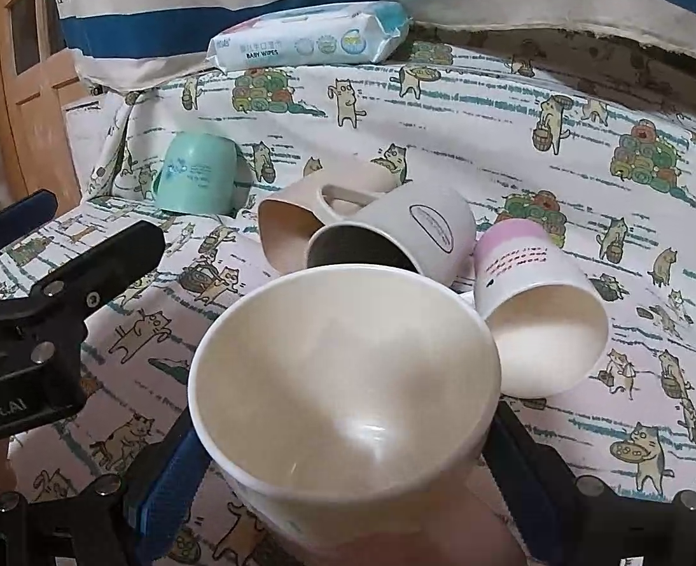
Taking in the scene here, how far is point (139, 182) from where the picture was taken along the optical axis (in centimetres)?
49.3

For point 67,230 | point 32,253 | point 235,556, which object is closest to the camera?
point 235,556

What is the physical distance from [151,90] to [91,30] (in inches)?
6.13

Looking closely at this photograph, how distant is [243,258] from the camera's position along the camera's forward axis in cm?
31.5

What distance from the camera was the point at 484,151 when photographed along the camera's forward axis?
1.098 feet

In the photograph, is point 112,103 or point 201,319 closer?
point 201,319

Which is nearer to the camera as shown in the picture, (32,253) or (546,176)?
(546,176)

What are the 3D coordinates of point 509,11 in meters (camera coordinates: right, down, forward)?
(0.159, -0.271, 0.294)

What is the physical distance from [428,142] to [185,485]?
1.149 feet

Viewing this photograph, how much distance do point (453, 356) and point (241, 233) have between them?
0.29 m

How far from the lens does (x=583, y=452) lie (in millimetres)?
170

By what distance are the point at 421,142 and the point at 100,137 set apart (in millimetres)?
496

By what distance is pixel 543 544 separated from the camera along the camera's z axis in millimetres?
60

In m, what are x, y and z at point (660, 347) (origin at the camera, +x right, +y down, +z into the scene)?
(0.244, 0.048, 0.231)

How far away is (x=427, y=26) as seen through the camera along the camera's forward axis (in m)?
0.38

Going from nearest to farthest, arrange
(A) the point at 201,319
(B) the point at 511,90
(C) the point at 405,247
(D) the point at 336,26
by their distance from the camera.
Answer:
(C) the point at 405,247, (A) the point at 201,319, (B) the point at 511,90, (D) the point at 336,26

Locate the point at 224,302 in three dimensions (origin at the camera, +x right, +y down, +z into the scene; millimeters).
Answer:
(-91, 14, 278)

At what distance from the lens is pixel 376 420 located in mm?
142

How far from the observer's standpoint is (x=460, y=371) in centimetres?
11.2

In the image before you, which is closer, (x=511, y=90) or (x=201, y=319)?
(x=201, y=319)

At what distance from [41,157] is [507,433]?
1.34 meters

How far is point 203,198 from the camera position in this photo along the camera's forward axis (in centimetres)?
39.3

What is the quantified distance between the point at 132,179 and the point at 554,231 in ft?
1.76
